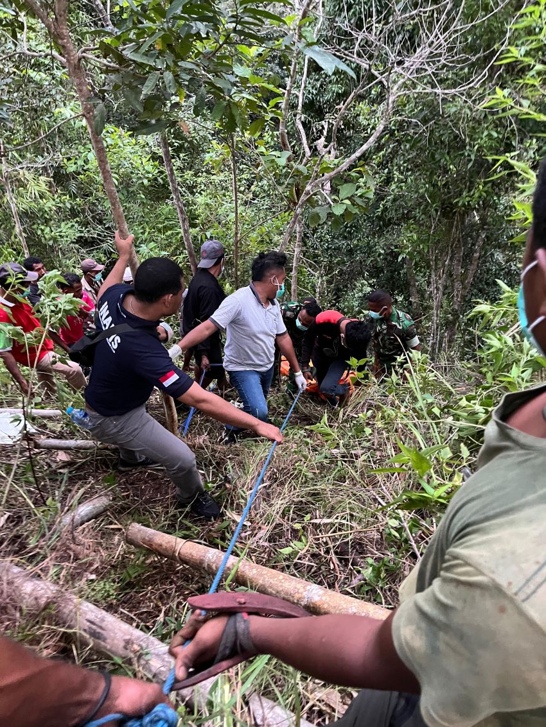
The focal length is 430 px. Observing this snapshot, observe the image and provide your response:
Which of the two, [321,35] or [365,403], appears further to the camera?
[321,35]

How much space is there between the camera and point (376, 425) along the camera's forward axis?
3518 mm

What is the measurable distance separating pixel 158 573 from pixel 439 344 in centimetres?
663

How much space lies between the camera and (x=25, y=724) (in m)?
0.97

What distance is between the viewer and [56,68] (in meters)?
6.84

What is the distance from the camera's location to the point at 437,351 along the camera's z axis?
703cm

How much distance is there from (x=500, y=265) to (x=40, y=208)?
8331 millimetres

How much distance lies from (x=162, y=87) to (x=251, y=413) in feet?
8.94

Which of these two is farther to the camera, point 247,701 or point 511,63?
point 511,63

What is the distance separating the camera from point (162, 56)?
2.47m

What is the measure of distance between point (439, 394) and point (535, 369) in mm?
1051

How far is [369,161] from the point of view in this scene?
23.5 feet

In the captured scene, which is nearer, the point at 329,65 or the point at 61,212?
the point at 329,65

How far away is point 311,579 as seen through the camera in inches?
98.6

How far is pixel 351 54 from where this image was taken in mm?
5309

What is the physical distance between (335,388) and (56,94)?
663 centimetres

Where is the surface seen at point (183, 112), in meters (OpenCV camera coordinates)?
(-1.44, -4.03, 6.87)

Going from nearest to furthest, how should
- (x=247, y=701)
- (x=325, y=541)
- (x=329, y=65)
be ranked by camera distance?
(x=247, y=701) → (x=329, y=65) → (x=325, y=541)

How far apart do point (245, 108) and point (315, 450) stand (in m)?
2.84

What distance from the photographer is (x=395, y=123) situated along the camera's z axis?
21.8 ft

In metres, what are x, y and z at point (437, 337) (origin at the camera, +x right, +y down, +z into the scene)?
(2.92, -0.45, 7.58)

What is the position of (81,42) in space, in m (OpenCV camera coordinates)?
(-2.34, -3.93, 5.23)

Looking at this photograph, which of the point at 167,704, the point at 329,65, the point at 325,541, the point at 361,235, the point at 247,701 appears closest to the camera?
the point at 167,704
